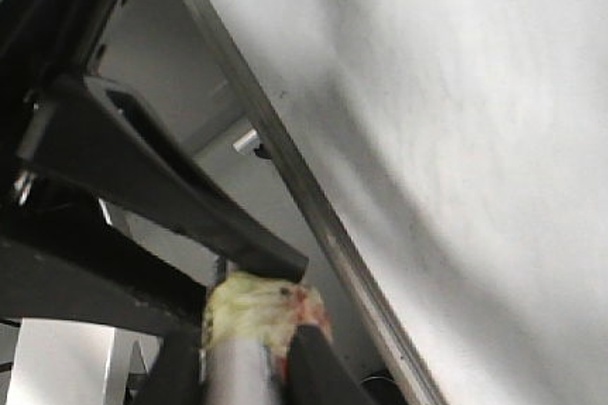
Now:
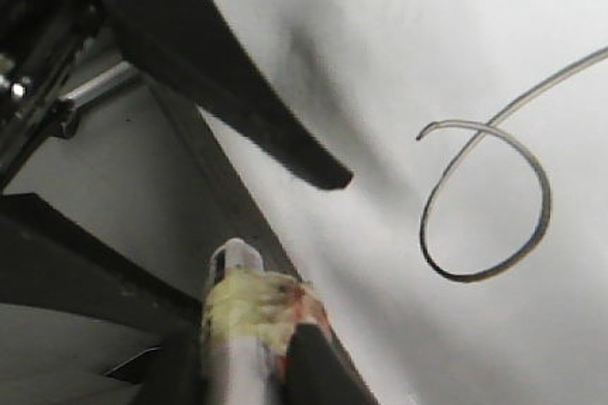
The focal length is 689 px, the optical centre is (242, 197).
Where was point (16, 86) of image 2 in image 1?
moved
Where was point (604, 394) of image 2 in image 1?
out of view
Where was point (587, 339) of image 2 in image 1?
out of view
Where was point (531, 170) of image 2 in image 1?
out of view
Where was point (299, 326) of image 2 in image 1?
on the gripper
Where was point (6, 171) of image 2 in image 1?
moved
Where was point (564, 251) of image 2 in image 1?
out of view
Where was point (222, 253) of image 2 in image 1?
moved
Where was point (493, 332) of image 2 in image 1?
out of view
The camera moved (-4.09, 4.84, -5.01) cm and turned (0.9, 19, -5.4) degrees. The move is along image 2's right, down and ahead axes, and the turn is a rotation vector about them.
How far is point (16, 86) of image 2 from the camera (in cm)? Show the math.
Same point in image 1: it moved, so can't triangulate
Estimated depth ≈ 14.6 cm
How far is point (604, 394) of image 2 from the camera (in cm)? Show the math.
Same point in image 1: out of view, so can't triangulate
Estimated depth ≈ 20.0 cm
